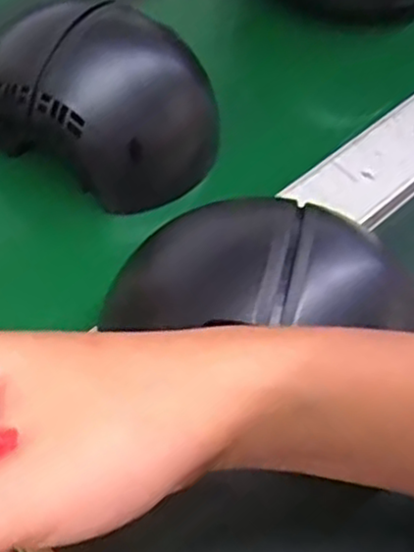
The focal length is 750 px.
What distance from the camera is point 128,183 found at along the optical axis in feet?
1.136

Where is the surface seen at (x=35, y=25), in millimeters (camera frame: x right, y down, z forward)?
(-83, -122, 355)

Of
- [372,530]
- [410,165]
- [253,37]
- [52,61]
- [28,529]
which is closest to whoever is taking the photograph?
[28,529]

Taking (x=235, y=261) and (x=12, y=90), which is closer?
(x=235, y=261)

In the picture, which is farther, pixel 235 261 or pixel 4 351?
pixel 235 261

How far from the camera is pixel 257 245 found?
0.880 ft

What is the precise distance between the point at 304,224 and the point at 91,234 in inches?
5.86

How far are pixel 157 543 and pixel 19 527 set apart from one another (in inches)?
4.87

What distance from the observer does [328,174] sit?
1.235 feet

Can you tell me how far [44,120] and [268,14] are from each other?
0.212 metres

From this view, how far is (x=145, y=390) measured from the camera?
0.551 ft

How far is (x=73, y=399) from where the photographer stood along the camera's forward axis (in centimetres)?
16.4

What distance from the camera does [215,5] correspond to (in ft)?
1.633

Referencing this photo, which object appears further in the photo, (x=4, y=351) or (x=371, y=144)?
(x=371, y=144)

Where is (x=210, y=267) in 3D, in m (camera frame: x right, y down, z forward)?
(0.001, -0.003, 0.281)

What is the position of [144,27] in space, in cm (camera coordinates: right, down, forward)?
(-3.0, -12.0, 35.4)

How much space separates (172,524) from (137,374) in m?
0.118

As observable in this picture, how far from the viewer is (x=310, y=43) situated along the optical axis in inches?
19.12

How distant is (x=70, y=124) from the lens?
32.9cm

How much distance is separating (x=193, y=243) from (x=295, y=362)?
11.4 centimetres

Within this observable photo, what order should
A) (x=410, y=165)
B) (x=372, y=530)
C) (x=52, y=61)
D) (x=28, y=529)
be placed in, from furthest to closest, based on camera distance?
(x=410, y=165) > (x=52, y=61) > (x=372, y=530) > (x=28, y=529)

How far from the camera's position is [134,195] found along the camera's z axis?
0.352 meters
